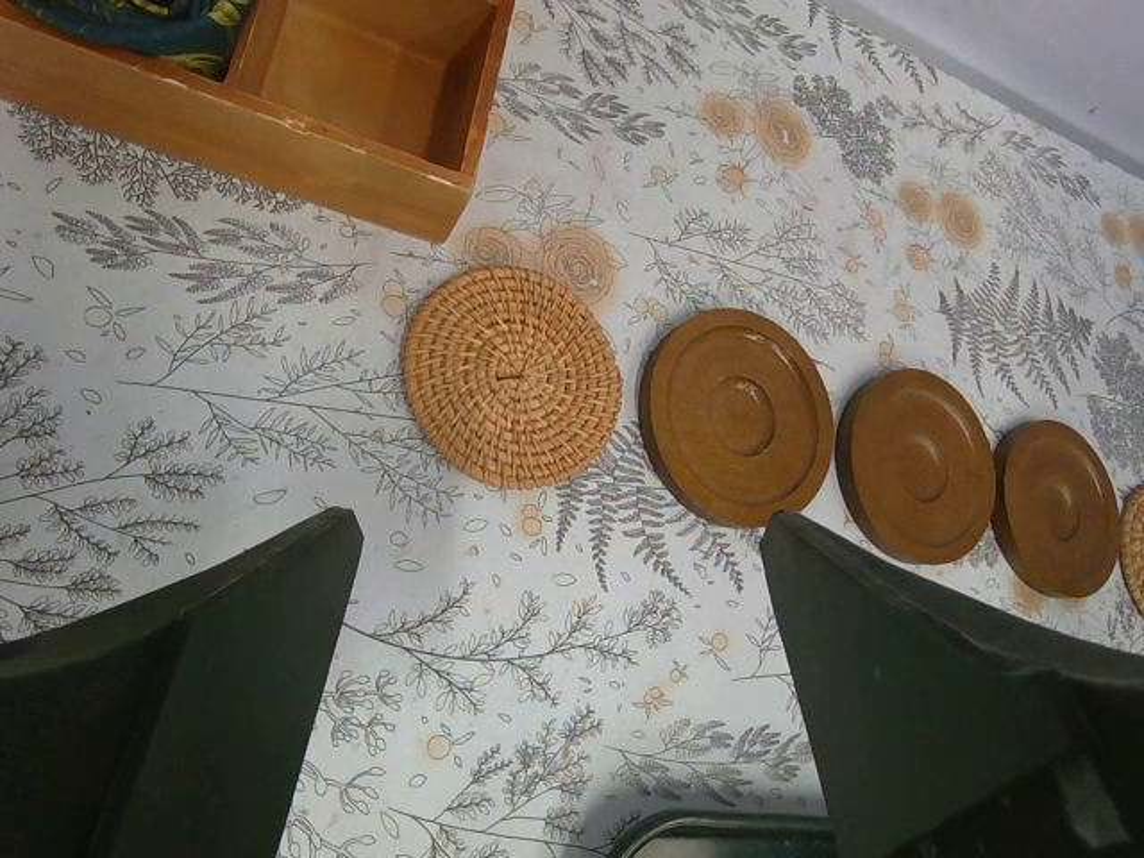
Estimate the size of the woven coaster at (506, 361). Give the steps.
True span: about 9.8 cm
Edge pixels: (460, 275), (562, 479)
Apparent span = sqrt((562 - 460)^2 + (479 - 275)^2) = 228 px
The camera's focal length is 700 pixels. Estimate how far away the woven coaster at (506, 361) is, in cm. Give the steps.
Distance from the camera = focal length * true span / apparent span = 700 * 9.8 / 228 = 30.1 cm
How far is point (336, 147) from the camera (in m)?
0.246
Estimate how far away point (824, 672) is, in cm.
11.7
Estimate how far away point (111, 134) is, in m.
0.257
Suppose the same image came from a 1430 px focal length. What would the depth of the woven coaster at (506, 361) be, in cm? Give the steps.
Distance from the camera = focal length * true span / apparent span = 1430 * 9.8 / 228 = 61.5 cm
